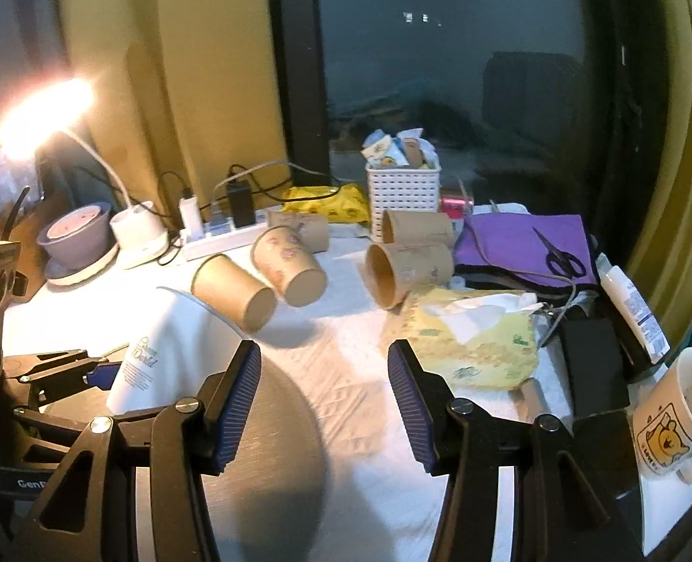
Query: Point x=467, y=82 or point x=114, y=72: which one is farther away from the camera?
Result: Point x=467, y=82.
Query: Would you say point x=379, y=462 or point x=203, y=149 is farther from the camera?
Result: Point x=203, y=149.
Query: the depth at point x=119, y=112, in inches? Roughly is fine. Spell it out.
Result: Thirteen inches.
